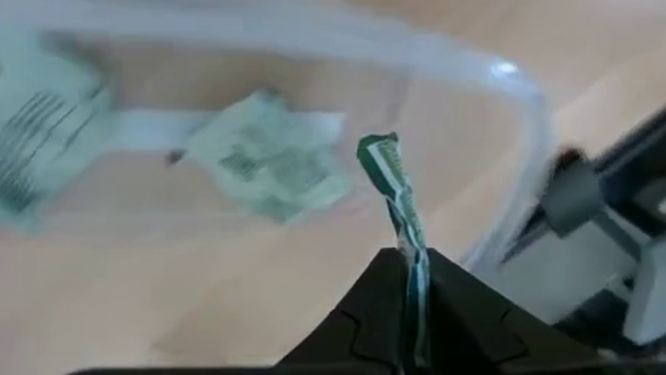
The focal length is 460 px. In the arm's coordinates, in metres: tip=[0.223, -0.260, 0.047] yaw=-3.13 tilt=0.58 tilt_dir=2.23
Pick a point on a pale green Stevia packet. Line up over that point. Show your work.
Pale green Stevia packet: pixel (6, 135)
Going straight down, the gripper lands at: (341, 149)
Offset right in the picture ≈ -0.076 m
Offset up in the picture ≈ 0.029 m
Picture right, in the arm's axes = (cos(yaw), sin(yaw)) = (cos(-3.13), sin(-3.13)) = (-1.000, -0.012)
Picture up, in the arm's axes = (-sin(yaw), cos(yaw)) = (0.012, -1.000)
Move = offset right × picture right + offset up × picture up = -0.076 × (-1.000, -0.012) + 0.029 × (0.012, -1.000) = (0.076, -0.028) m
Goal = tip + move = (0.223, -0.260) + (0.076, -0.028) = (0.299, -0.288) m
Length of the move = √(0.076² + (-0.028)²) = 0.081 m
Lined up before the move (within 0.02 m)? 0.081 ≥ 0.02, so no
